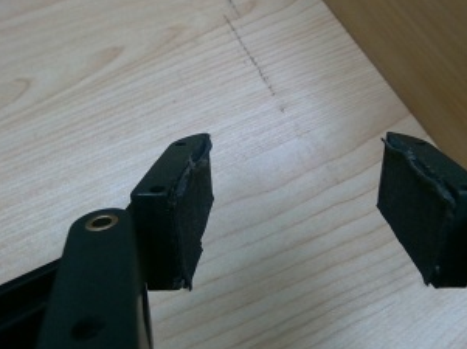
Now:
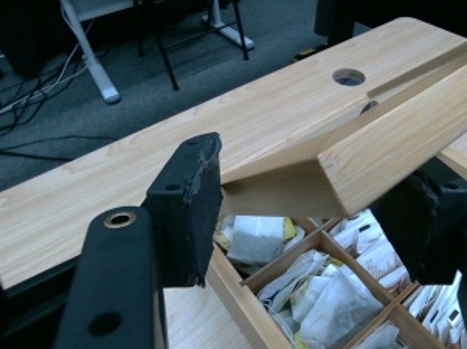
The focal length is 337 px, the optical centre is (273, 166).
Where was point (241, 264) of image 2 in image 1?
out of view
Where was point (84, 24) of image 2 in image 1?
out of view
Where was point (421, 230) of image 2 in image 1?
on the gripper
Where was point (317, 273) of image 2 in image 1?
out of view
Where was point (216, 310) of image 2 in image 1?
[313, 6]
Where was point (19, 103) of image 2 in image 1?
out of view
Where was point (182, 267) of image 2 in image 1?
on the gripper
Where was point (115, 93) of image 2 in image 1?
out of view
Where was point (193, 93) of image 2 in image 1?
out of view
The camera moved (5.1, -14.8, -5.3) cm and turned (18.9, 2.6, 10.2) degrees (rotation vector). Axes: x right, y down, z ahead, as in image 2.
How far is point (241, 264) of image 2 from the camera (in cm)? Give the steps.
In image 1: out of view, so can't triangulate
Depth by eye: about 24.0 cm
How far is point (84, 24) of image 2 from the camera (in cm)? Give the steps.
In image 1: out of view, so can't triangulate
Depth by eye: about 189.7 cm
